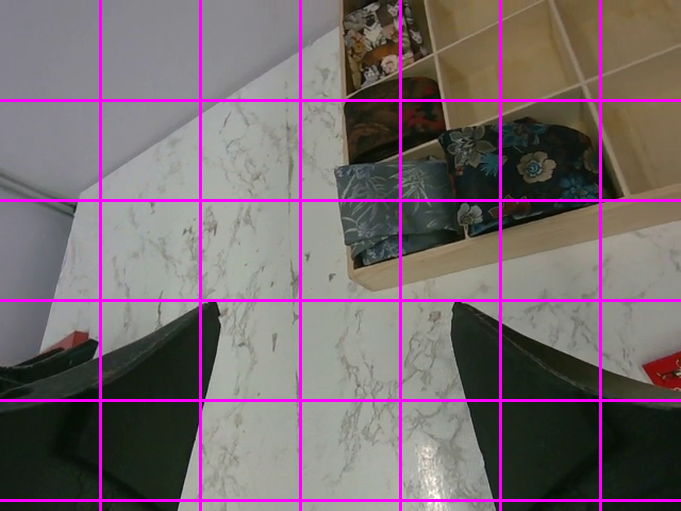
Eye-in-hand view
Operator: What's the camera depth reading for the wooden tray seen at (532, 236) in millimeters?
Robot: 323
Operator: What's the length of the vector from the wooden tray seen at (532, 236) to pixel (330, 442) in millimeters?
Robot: 255
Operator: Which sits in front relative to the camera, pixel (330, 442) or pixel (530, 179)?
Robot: pixel (530, 179)
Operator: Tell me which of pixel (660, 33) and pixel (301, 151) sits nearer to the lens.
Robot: pixel (660, 33)
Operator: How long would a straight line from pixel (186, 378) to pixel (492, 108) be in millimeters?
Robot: 404
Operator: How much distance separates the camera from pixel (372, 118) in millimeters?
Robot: 411
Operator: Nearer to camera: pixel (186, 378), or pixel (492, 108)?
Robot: pixel (186, 378)
